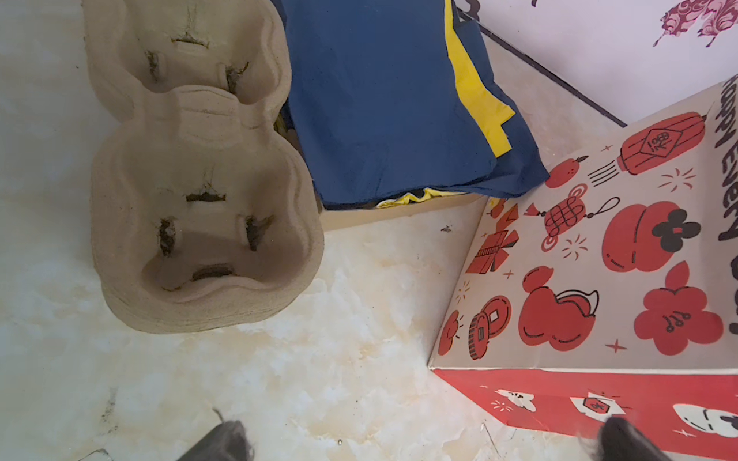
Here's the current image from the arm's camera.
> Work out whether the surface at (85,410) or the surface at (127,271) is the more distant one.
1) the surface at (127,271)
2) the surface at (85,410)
2
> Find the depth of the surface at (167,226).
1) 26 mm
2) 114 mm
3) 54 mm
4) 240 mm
4
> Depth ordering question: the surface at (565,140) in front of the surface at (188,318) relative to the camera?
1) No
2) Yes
1
